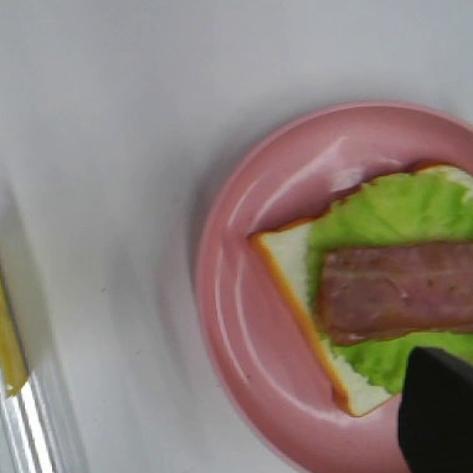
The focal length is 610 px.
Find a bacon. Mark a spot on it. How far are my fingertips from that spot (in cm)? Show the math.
Where the fingertips would meet: pixel (157, 393), depth ≈ 12.1 cm
Bacon: pixel (379, 292), depth ≈ 31.9 cm
Forward = object depth − fingertip depth = 31.9 − 12.1 = 19.8 cm
Right of the fingertips ≈ 11.5 cm
Down from the fingertips ≈ -0.1 cm
Distance = √(forward² + right² + down²) = √(19.8² + 11.5² + (-0.1)²) = 22.9 cm
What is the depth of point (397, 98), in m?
0.36
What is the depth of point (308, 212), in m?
0.34
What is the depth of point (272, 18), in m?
0.36
